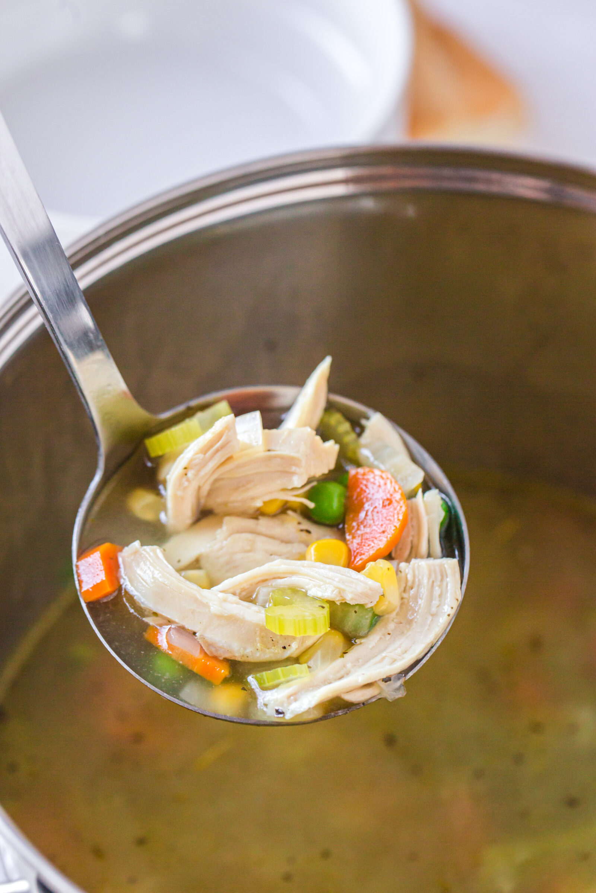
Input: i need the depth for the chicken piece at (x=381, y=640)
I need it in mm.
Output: 257 mm
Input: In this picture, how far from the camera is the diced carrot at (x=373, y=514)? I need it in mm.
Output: 268 mm
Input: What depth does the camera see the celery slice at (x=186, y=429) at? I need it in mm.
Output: 277 mm
